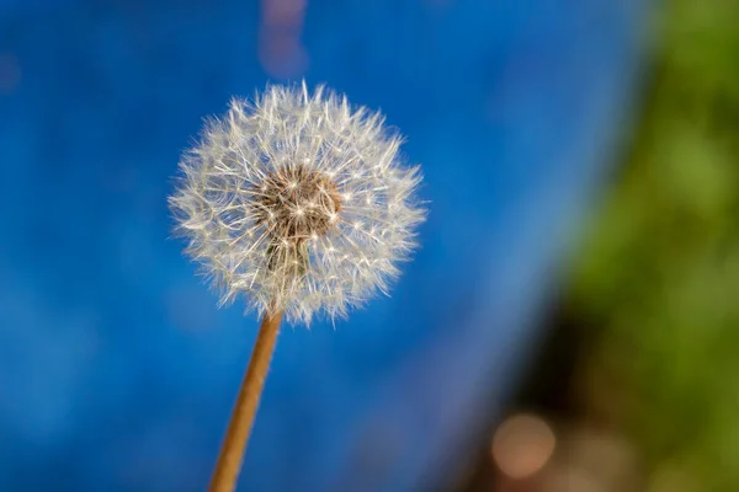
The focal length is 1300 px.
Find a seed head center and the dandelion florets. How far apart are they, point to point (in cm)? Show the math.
Seed head center: at (297, 203), depth: about 21.0 cm
Dandelion florets: at (298, 204), depth: about 20.9 cm
Gap in the image plane: about 0.0 cm
Depth gap = 21.0 - 20.9 = 0.1 cm
Straight-line distance = sqrt(gap in the image plane^2 + depth gap^2) = sqrt(0.0^2 + 0.1^2) = 0.1 cm
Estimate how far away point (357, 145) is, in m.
0.238
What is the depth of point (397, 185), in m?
0.237
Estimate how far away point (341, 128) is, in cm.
23.4
